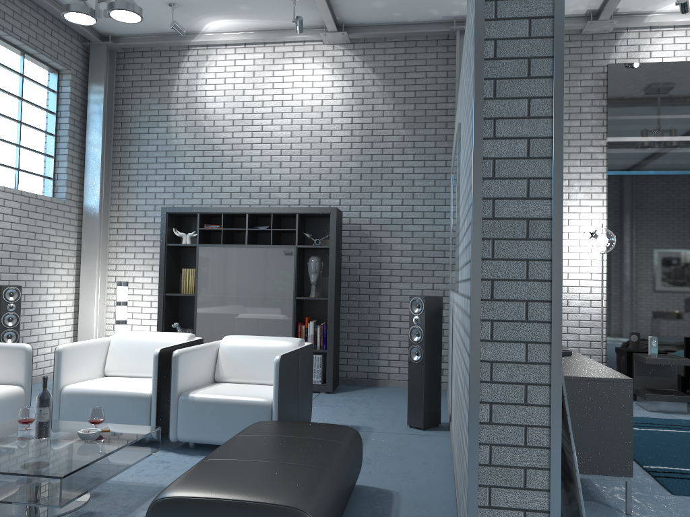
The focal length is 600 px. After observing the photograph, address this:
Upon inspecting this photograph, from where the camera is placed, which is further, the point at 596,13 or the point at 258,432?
the point at 596,13

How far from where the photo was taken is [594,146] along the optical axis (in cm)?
639

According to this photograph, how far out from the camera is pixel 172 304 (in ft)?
21.7

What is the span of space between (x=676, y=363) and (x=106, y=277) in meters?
6.15

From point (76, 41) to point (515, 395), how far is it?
267 inches

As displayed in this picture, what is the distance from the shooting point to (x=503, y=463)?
6.80 ft

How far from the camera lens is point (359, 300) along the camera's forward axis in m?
6.70

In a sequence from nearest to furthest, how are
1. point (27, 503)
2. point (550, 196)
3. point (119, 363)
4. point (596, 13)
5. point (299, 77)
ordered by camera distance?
point (550, 196) → point (27, 503) → point (119, 363) → point (596, 13) → point (299, 77)

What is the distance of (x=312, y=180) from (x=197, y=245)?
1.49 metres

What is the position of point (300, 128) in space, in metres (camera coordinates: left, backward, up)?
(0.51, -6.90, 1.50)

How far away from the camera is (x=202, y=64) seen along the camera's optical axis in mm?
7121

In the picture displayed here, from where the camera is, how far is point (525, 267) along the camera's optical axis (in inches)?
82.3

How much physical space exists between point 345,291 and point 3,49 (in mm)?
4314

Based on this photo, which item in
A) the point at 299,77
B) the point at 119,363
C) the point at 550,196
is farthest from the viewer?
the point at 299,77

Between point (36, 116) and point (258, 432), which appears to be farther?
point (36, 116)

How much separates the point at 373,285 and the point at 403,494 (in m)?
3.59

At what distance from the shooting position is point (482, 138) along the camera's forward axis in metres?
2.13

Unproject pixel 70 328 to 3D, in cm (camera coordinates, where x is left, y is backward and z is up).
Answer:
(317, -689, -80)

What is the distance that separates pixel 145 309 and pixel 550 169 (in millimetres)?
5946

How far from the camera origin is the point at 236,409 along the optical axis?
3.86 metres

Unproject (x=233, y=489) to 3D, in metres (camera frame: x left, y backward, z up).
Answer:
(0.42, -2.27, -0.87)

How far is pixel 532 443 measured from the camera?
206 cm

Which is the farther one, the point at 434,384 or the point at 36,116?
the point at 36,116
